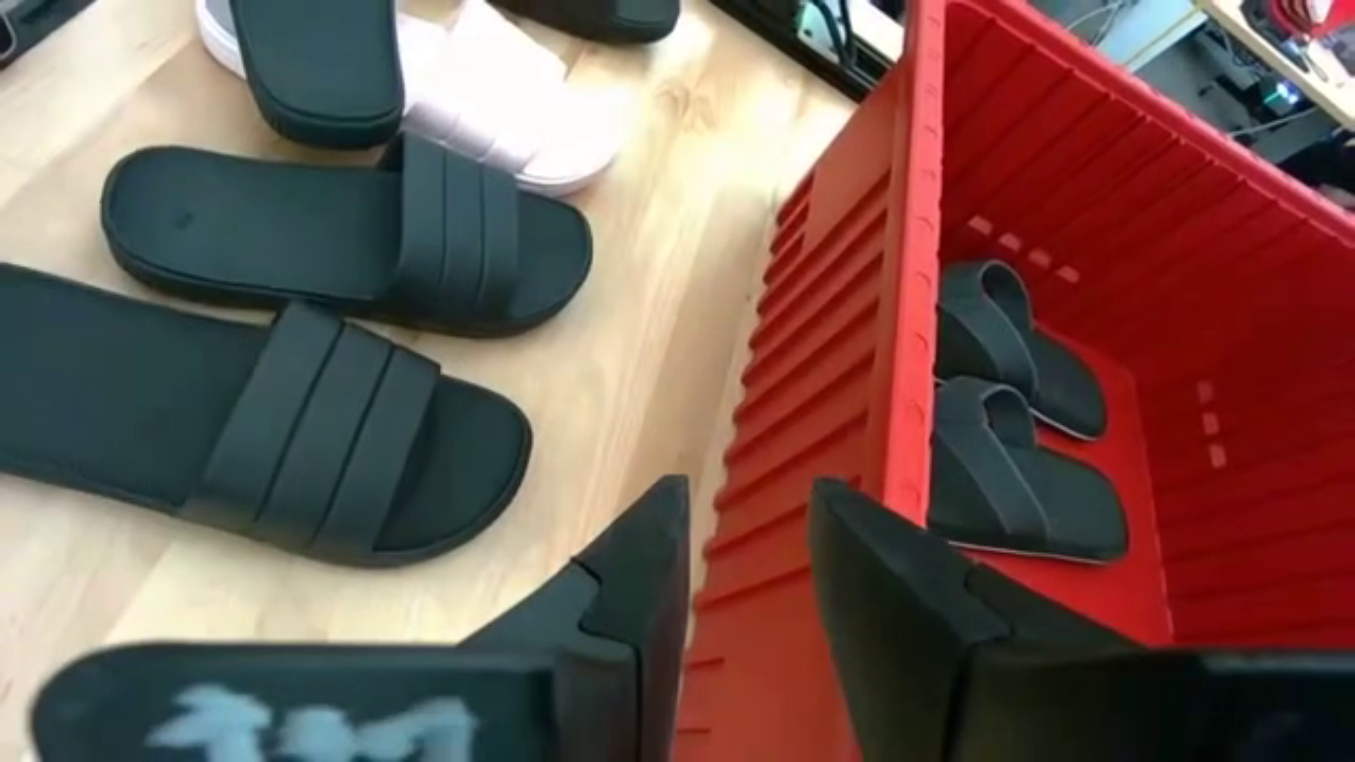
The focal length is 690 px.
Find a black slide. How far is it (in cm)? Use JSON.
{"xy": [284, 432], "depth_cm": 27.6}
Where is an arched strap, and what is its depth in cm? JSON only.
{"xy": [977, 443], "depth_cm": 45.3}
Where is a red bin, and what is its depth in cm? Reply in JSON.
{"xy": [1013, 157], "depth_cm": 50.6}
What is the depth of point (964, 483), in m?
0.458
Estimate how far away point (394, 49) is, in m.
0.387
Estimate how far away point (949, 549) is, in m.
0.077
